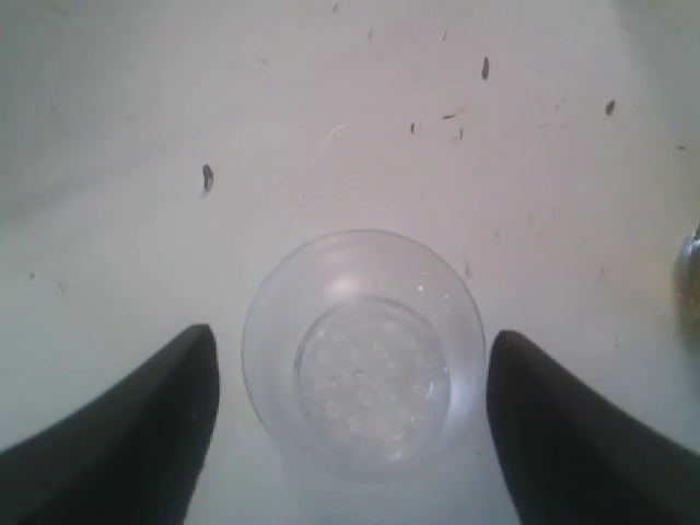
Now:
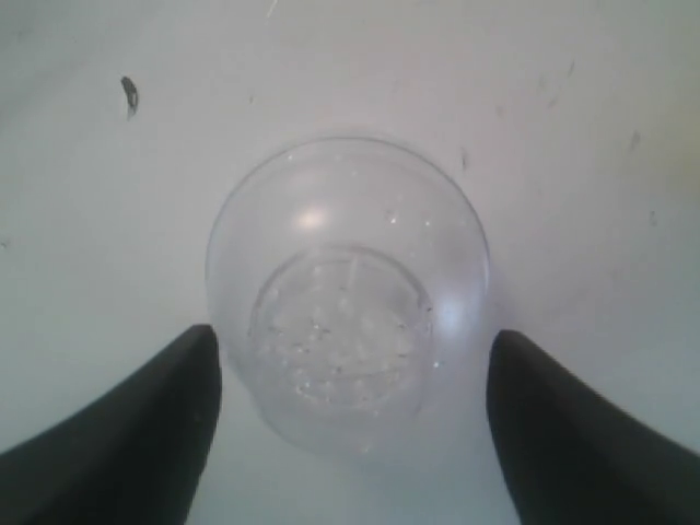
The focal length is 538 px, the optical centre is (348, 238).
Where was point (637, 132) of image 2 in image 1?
[603, 264]
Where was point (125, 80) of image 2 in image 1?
[205, 167]
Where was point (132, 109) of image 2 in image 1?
[206, 191]
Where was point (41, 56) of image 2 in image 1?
[142, 140]
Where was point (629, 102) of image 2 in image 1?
[597, 239]
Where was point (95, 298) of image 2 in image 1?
[131, 346]
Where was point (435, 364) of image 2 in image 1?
[429, 448]
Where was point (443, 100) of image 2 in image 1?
[454, 217]
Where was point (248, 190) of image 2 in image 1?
[287, 267]
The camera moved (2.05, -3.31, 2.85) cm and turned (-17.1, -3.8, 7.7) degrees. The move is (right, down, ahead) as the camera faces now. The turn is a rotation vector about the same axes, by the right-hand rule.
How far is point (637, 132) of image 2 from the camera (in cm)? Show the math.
Same point in image 1: (603, 264)
Lens distortion: small
Corrected for the turn = (603, 264) rotated by (17.1, 3.8, -7.7) degrees = (650, 58)
Disparity in y = 58 - 132 = -74 px
Pixels from centre = 58 - 238 = -180 px
Depth = (focal length * move down - pixels from centre * move ahead) / disparity = (538 * (-3.31) - (-180) * 2.85) / (-74) = (-1780.78 - (-513)) / (-74) = -1267.78 / (-74) = 17.1 cm
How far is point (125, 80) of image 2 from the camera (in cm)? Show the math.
Same point in image 1: (205, 167)
Lens distortion: small
Corrected for the turn = (205, 167) rotated by (17.1, 3.8, -7.7) degrees = (212, 14)
Disparity in x = 212 - 125 = 87 px
Pixels from centre = 212 - 348 = -136 px
Depth = (focal length * move right - pixels from centre * move ahead) / disparity = (538 * 2.05 - (-136) * 2.85) / 87 = (1102.9 - (-387.6)) / 87 = 1490.5 / 87 = 17.1 cm
